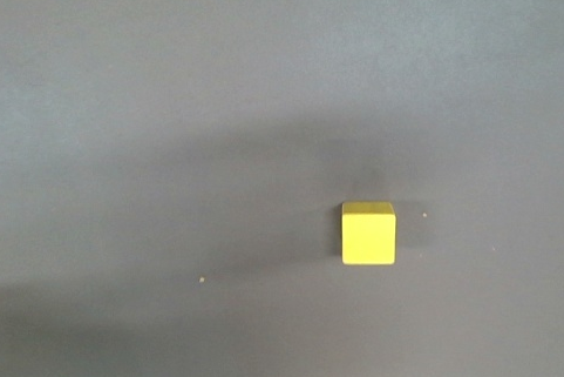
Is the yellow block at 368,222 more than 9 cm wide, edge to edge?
Nope.
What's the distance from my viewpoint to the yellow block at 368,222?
Somewhere near 42 cm.
